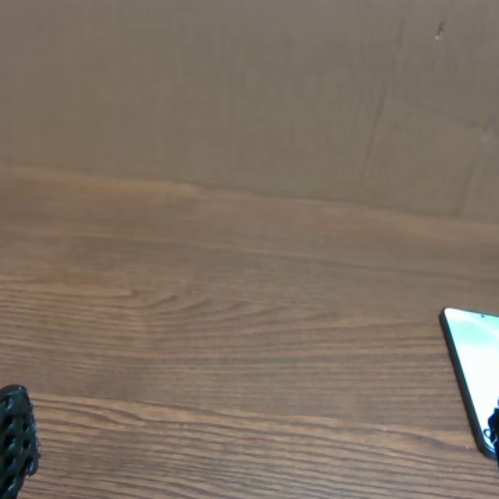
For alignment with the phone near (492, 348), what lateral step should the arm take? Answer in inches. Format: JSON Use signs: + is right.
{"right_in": 8.0}
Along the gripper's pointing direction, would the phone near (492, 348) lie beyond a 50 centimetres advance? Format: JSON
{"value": false}
